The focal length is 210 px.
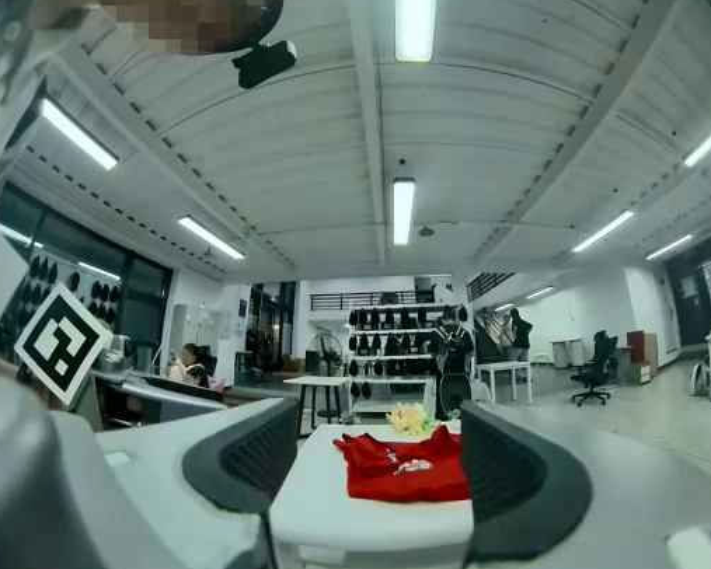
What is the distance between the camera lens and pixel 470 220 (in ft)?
9.012

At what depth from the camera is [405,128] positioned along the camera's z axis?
156.5 cm

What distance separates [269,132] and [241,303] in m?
4.120

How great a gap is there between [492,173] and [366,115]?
1.508 m

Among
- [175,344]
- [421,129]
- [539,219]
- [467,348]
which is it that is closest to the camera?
[421,129]

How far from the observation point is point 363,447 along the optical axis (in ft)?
1.685

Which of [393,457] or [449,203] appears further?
[449,203]

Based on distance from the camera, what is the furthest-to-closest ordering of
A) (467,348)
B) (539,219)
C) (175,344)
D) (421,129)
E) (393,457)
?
1. (175,344)
2. (539,219)
3. (467,348)
4. (421,129)
5. (393,457)

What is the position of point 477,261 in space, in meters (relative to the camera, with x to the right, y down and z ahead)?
(2.369, -0.480, 3.751)

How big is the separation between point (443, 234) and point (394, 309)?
144.3cm

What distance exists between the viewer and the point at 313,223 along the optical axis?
297.7 centimetres

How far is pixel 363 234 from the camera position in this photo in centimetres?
325.4

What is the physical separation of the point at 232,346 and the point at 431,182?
4.925 m

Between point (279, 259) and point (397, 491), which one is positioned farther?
point (279, 259)

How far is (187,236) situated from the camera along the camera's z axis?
306.2 cm

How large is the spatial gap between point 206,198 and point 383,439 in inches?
111.00

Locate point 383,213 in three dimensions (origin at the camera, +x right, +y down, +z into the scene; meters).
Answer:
(0.339, -0.882, 2.558)

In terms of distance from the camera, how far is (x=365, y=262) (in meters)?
4.248

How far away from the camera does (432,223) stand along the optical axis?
2.847m

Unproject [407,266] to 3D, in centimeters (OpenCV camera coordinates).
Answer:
(102.7, -35.6, 412.8)

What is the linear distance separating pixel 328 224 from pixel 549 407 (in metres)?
4.429

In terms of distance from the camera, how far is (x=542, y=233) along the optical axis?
2.760 m

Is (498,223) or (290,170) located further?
(498,223)
